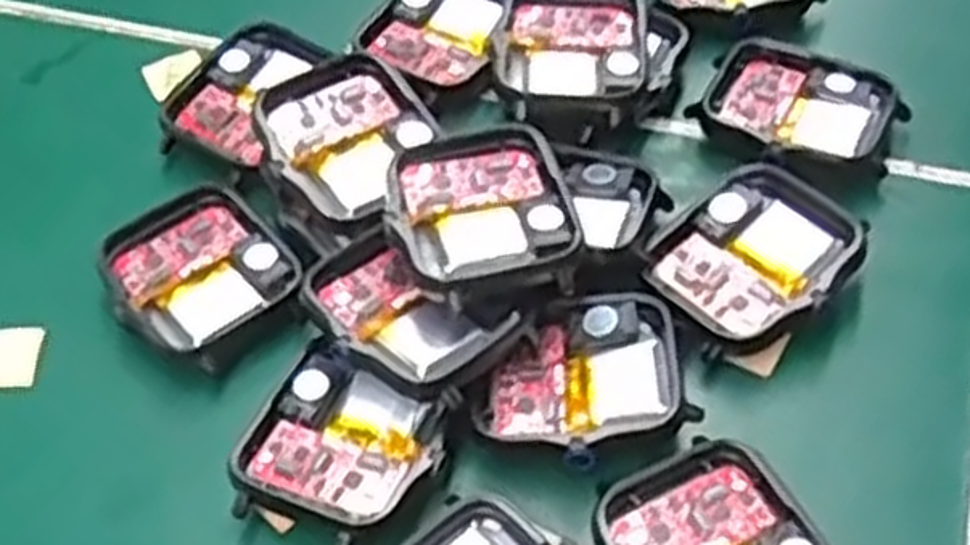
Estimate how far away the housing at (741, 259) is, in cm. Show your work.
Opposite edges: (709, 350), (853, 214)
Actual span ≈ 4.3 cm
Span in pixels = √((853 − 709)² + (350 − 214)²) = 198 px
Focal length ≈ 1240 px
Distance = focal length × actual span ÷ span in pixels = 1240 × 4.3 ÷ 198 = 26.9 cm
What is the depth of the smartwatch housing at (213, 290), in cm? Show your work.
Opposite edges: (120, 227), (236, 359)
Actual span ≈ 4.0 cm
Span in pixels = √((236 − 120)² + (359 − 227)²) = 176 px
Distance = focal length × actual span ÷ span in pixels = 1240 × 4.0 ÷ 176 = 28.2 cm
